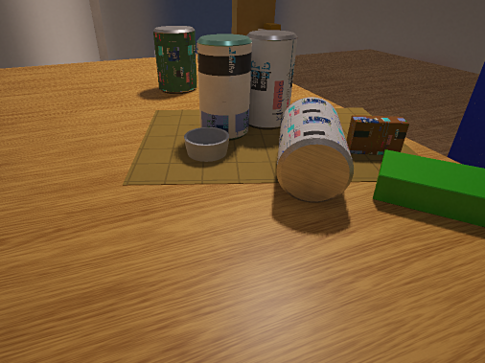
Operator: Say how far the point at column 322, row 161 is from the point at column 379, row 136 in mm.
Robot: ~142 mm.
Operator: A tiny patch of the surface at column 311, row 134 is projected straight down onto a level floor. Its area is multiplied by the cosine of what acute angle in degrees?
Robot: ~10°.
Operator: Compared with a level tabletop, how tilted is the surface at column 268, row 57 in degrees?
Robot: ~90°.
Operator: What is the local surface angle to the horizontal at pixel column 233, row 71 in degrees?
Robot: ~90°.
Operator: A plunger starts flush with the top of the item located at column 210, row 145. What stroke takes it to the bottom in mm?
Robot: ~20 mm.
